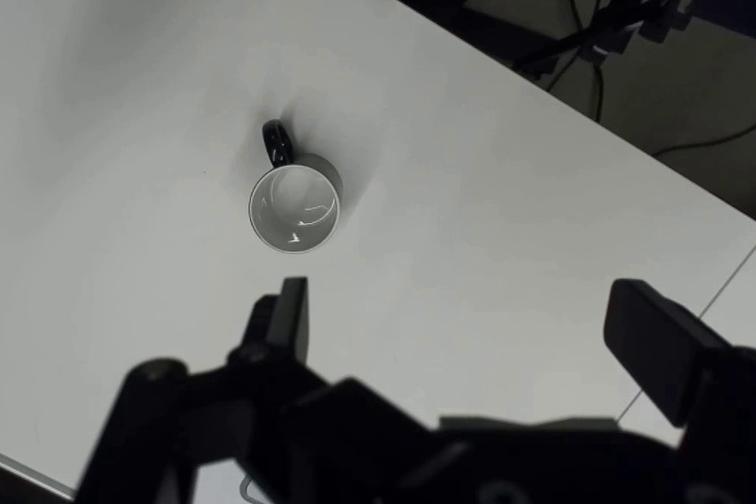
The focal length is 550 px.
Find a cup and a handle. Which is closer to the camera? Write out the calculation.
Cup: pixel (295, 197), depth ≈ 56.3 cm
Handle: pixel (278, 142), depth ≈ 49.1 cm
Comparison: 49.1 < 56.3
Closer: handle
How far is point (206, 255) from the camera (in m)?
0.60
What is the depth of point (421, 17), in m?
0.54
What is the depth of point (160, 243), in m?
0.60
